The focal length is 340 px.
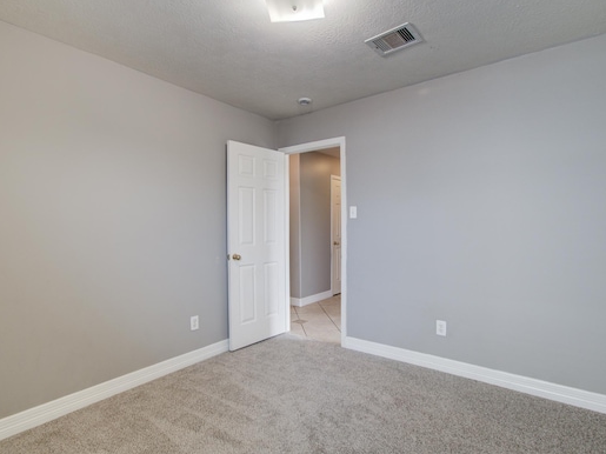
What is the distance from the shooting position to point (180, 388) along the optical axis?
2.56 meters

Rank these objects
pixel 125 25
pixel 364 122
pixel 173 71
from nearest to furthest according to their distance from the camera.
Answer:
pixel 125 25 → pixel 173 71 → pixel 364 122

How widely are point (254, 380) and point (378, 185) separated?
2.00m

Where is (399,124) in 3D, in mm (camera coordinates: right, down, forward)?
(870, -924, 3037)

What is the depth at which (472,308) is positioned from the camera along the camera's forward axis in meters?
2.65

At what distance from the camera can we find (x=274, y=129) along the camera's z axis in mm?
3993

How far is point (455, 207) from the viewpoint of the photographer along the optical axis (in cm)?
273

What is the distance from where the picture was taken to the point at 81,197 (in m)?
2.37

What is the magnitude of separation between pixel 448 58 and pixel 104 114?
254 centimetres

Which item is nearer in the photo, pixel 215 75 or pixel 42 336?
pixel 42 336

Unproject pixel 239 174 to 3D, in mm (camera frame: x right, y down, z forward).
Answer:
(-628, -519, 3382)

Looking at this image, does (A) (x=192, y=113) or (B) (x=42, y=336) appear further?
(A) (x=192, y=113)

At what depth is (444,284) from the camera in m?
2.79

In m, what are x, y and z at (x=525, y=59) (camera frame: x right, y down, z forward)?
(1.59, -1.20, 2.41)

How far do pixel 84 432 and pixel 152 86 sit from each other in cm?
248

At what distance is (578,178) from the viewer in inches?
87.7

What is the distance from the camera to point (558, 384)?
229 centimetres

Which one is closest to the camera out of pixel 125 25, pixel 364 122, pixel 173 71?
pixel 125 25

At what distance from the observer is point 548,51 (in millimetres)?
2312

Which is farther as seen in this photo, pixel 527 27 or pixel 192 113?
pixel 192 113

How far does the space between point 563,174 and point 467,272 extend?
94 centimetres

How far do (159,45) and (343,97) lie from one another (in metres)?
1.62

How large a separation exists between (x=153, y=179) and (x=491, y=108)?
271 cm
